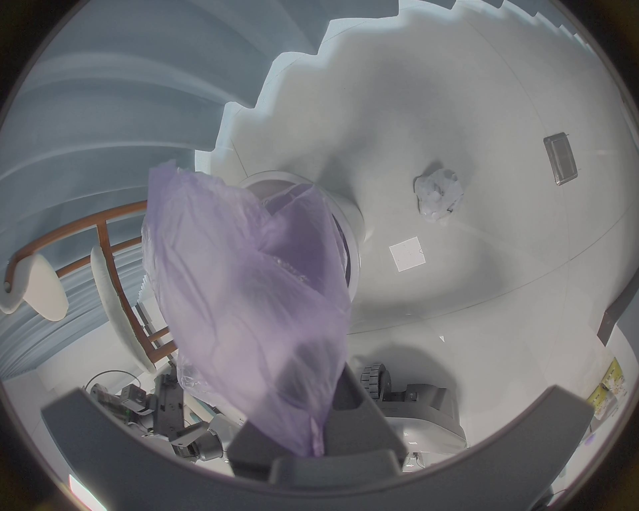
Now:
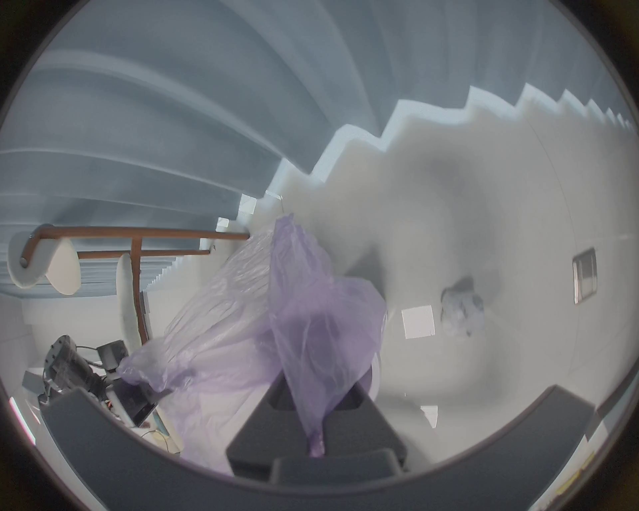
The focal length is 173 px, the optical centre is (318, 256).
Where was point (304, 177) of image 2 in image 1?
[249, 111]
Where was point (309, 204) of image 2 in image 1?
[260, 136]
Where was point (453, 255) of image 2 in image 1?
[414, 143]
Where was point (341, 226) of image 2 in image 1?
[297, 146]
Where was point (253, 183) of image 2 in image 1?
[201, 133]
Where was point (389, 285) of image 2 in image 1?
[358, 190]
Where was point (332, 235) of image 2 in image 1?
[290, 157]
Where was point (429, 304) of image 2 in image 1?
[403, 198]
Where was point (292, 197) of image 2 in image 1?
[243, 136]
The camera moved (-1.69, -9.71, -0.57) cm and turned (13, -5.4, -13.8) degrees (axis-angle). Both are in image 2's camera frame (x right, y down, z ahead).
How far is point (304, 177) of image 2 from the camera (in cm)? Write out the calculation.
Same point in image 1: (249, 111)
Lens distortion: too large to triangulate
Depth ≈ 46.1 cm
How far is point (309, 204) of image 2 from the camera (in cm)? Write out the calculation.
Same point in image 1: (260, 136)
Lens distortion: too large to triangulate
Depth ≈ 45.7 cm
